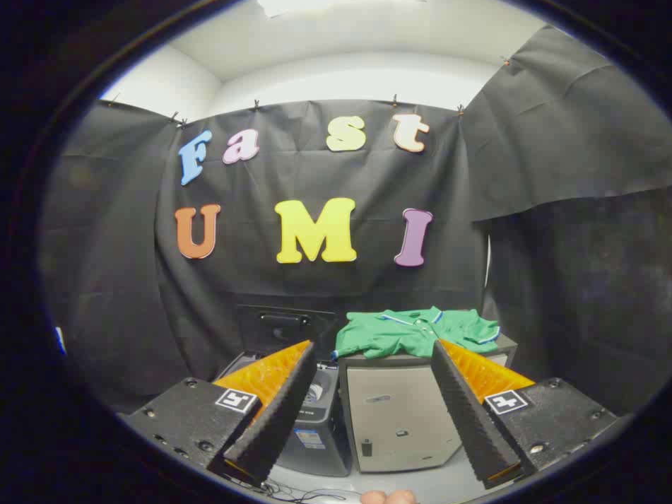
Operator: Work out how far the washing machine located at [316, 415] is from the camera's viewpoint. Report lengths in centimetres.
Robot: 47.1
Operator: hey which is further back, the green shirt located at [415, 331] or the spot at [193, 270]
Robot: spot at [193, 270]
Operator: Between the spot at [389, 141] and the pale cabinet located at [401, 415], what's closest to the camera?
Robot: pale cabinet located at [401, 415]
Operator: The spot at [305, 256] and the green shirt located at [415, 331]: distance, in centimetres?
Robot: 62.8
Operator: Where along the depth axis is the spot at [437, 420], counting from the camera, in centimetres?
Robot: 37.8
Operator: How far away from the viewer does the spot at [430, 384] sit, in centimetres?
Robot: 37.4
